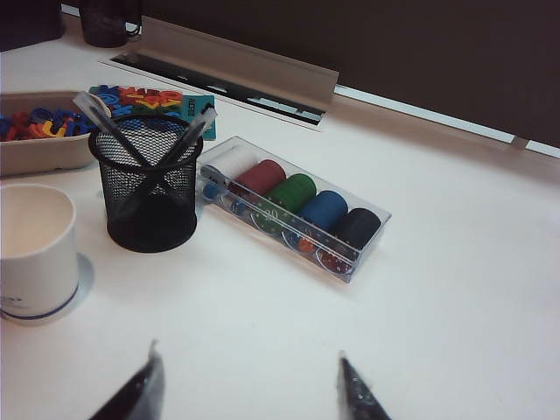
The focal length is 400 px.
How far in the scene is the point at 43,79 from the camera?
23.15 inches

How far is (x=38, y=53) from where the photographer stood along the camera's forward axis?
650 mm

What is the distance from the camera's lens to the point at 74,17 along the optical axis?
80.0cm

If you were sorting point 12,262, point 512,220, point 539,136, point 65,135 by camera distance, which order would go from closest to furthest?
point 12,262 < point 65,135 < point 512,220 < point 539,136

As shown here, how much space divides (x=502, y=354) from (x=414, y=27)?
18.81 inches

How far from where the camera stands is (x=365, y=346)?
0.33m

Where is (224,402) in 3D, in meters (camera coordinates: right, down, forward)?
(-0.042, 0.134, 0.275)

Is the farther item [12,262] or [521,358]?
[521,358]

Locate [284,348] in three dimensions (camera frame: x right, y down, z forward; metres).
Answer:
(0.000, 0.111, 0.315)

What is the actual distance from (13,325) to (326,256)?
0.26 meters

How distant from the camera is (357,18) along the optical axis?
62.3 centimetres

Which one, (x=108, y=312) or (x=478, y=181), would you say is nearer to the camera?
(x=108, y=312)

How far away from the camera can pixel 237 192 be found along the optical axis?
16.13 inches

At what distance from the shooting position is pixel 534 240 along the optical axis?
47.8 cm

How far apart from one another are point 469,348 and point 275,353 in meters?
0.17

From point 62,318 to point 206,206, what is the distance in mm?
174

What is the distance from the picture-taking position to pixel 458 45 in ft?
1.97
